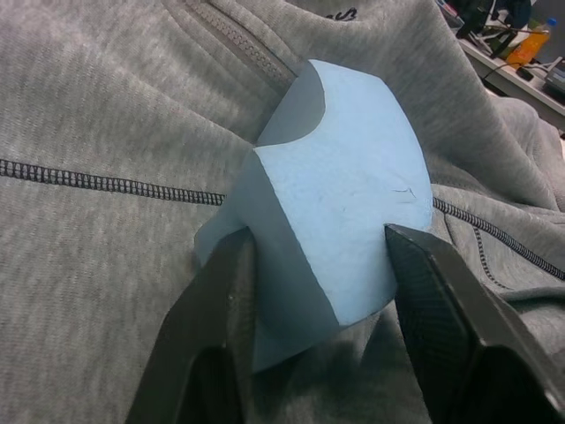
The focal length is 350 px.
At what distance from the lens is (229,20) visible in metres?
0.158

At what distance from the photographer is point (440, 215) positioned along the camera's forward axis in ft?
0.528

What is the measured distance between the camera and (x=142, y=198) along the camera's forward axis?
0.111 m

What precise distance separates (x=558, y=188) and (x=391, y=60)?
9.39 inches

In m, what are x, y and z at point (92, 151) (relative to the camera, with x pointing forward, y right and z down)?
(0.110, -0.060, -0.020)

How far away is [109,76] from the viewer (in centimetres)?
11.8

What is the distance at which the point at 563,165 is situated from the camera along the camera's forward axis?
328mm

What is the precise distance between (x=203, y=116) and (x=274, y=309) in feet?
0.289

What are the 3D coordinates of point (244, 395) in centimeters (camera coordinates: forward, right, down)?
(6.8, -0.7, 3.6)

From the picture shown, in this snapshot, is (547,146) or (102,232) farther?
(547,146)

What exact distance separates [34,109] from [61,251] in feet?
0.155

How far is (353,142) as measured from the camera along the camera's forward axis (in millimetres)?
114

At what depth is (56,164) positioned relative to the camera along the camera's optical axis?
10.3 cm

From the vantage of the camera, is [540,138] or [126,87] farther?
[540,138]

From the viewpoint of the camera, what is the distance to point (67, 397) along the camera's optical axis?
2.84 inches

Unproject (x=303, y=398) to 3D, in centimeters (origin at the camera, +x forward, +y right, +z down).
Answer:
(9.1, 0.6, 4.9)

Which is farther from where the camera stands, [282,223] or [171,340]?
[282,223]

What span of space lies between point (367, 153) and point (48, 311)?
99 mm

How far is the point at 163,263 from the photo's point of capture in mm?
101

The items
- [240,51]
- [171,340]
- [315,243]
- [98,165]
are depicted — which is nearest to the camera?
[171,340]

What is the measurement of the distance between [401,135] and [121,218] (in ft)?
0.344

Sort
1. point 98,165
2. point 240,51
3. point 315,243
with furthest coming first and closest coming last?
1. point 240,51
2. point 98,165
3. point 315,243

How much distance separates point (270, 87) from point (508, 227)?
140 millimetres
